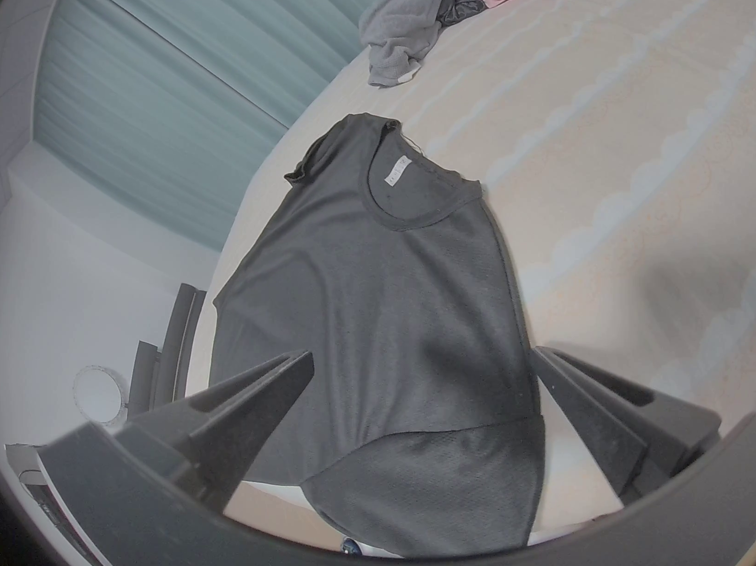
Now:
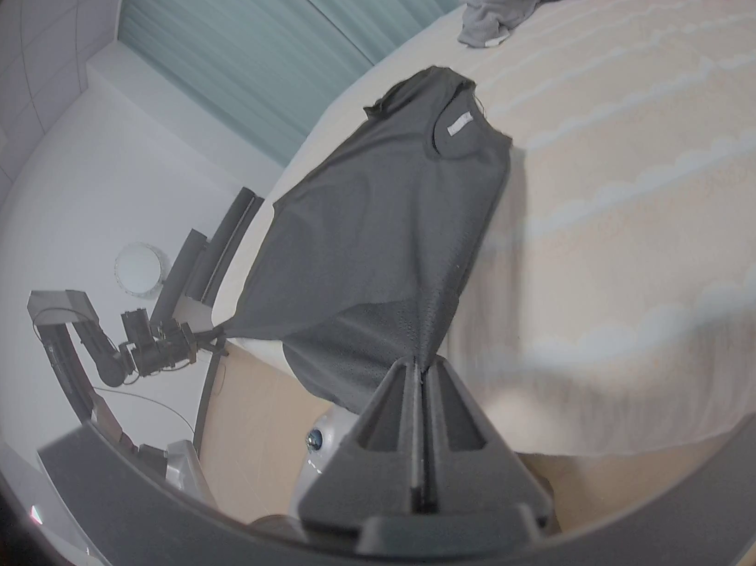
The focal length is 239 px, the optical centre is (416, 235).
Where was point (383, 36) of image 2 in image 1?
[291, 98]
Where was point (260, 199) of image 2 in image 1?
[202, 294]
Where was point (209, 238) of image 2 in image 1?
[159, 347]
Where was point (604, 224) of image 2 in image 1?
[620, 250]
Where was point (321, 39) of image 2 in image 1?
[231, 112]
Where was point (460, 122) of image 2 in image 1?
[398, 169]
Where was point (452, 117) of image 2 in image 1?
[386, 165]
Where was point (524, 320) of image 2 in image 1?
hidden
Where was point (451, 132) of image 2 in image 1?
[391, 182]
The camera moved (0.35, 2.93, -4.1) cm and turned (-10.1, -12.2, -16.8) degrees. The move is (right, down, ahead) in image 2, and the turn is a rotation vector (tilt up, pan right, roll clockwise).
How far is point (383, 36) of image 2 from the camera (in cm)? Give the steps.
Match in image 1: (291, 98)
Lens distortion: too large to triangulate
Estimated depth: about 125.1 cm
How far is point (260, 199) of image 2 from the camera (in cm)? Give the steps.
Match in image 1: (202, 294)
Lens distortion: too large to triangulate
Estimated depth: about 219.7 cm
